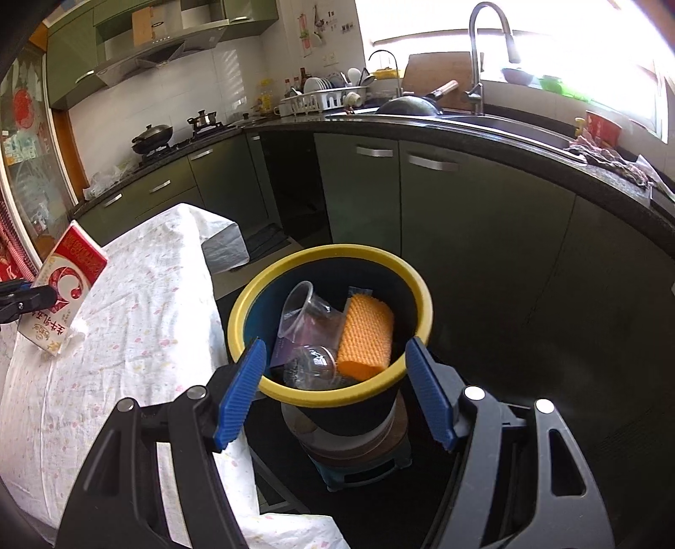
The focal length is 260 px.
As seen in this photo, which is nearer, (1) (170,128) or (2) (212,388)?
(2) (212,388)

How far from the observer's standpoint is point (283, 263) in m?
0.36

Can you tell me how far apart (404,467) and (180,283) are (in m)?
0.75

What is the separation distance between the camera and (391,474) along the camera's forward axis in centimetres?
59.1

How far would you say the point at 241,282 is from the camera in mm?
1408

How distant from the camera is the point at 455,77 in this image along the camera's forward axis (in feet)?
2.26

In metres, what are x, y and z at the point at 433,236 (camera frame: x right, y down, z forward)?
(0.238, -0.096, 0.587)

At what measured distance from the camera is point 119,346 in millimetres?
211

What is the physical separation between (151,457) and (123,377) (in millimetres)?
202

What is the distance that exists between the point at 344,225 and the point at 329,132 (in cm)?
34.7

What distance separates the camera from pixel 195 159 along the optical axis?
4.324ft

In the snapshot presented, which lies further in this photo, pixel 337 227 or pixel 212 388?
pixel 337 227

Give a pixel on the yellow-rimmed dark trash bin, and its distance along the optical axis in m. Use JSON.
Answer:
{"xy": [253, 295], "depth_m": 0.329}

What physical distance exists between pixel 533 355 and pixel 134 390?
2.283 feet

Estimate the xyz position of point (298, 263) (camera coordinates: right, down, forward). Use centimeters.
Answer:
(-5.1, -1.9, 36.8)

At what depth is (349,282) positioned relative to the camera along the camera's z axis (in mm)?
385

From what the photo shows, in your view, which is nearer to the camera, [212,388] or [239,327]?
[212,388]

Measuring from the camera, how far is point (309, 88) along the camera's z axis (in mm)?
1233
